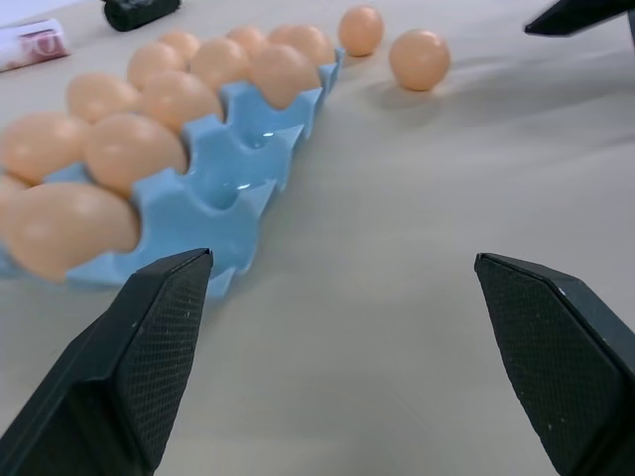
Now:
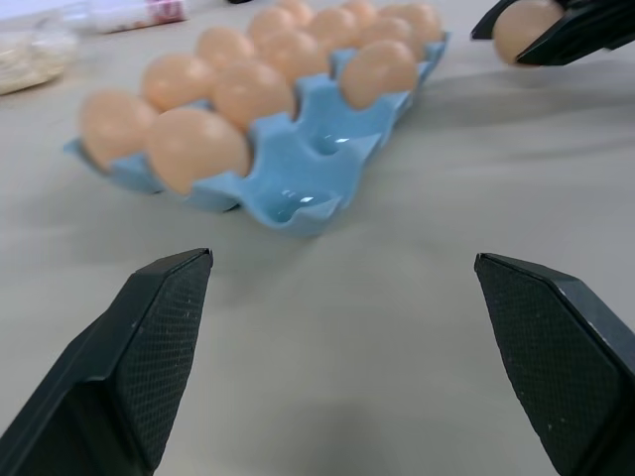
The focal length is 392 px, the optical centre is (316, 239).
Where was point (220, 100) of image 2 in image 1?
[93, 161]
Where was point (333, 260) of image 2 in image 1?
[248, 324]
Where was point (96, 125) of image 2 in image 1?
out of view
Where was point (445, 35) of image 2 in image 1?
[337, 54]
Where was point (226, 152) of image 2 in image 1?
[103, 227]
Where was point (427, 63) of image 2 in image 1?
[322, 89]
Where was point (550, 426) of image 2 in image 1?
on the gripper
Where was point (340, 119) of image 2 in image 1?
[238, 162]
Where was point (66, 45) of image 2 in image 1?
out of view
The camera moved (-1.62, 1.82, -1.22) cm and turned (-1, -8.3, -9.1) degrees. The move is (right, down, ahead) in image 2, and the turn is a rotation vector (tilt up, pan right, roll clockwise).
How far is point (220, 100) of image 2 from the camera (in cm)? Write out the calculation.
In image 1: (93, 161)
Lens distortion: small
With the camera's turn undone = (93, 161) rotated by (1, 8.3, 9.1) degrees = (176, 131)
Parallax in x = 176 − 220 = -44 px
Pixels from centre = 176 − 316 = -140 px
Depth = (focal length × move right − pixels from centre × move ahead) ÷ parallax = (392 × (-1.62) − (-140) × (-1.22)) ÷ (-44) = (-635.04 − 170.8) ÷ (-44) = -805.84 ÷ (-44) = 18.3 cm
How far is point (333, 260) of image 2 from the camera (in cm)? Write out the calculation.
In image 1: (248, 324)
Lens distortion: small
With the camera's turn undone = (248, 324) rotated by (1, 8.3, 9.1) degrees = (294, 308)
Parallax in y = 308 − 260 = 48 px
Pixels from centre = 308 − 239 = 69 px
Depth = (focal length × move down − pixels from centre × move ahead) ÷ parallax = (392 × 1.82 − 69 × (-1.22)) ÷ 48 = (713.44 − (-84.18)) ÷ 48 = 797.62 ÷ 48 = 16.6 cm
